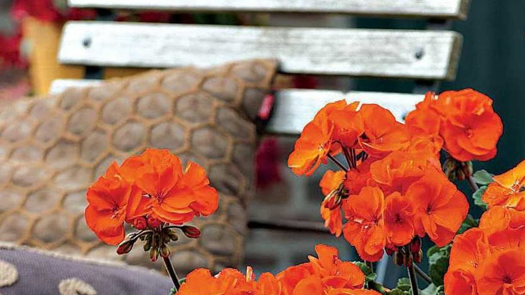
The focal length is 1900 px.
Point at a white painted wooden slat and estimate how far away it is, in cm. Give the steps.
Position in the image: (265, 42)
Opposite edges: (62, 39), (458, 56)
Size in pixels = sqrt((458 - 62)**2 + (56 - 39)**2) = 396 px
True size ~ 49.8 cm
Distance = focal length * true size / size in pixels = 1900 * 49.8 / 396 = 238.9 cm
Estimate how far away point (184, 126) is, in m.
2.204
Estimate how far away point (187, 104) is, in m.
2.222
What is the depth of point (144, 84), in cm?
226.0
